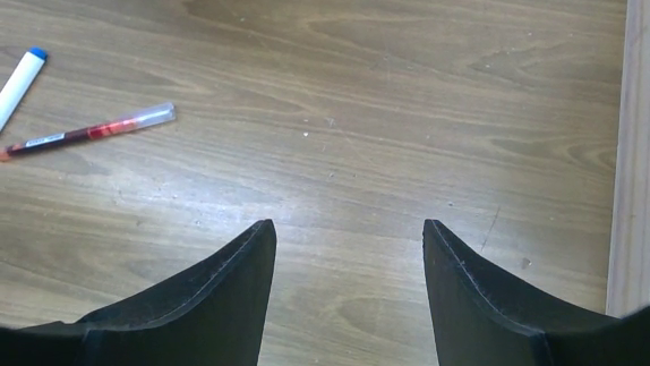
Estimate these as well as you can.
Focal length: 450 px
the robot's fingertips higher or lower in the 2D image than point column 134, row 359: higher
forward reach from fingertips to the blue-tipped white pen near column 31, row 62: 21.4 centimeters
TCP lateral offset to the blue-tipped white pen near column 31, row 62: left: 26.0 centimeters
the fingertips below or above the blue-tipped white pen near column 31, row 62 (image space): below
